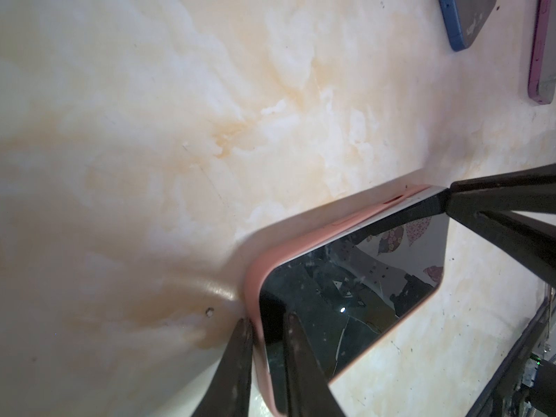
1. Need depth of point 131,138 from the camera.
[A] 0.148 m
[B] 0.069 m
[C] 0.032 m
[B] 0.069 m
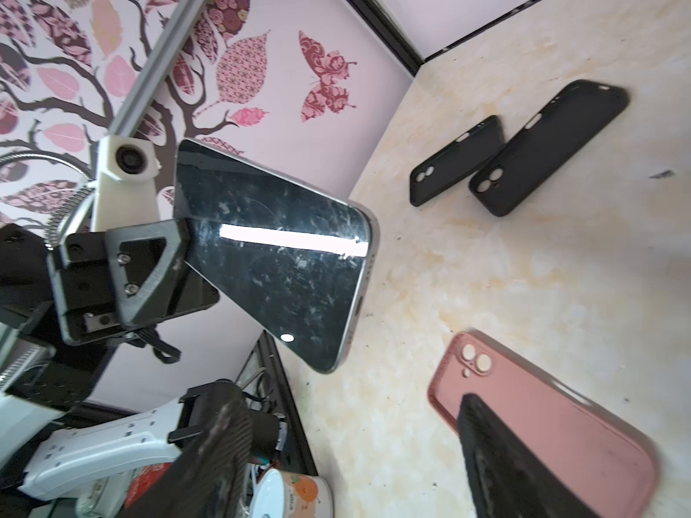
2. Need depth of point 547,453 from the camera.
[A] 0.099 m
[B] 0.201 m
[B] 0.201 m
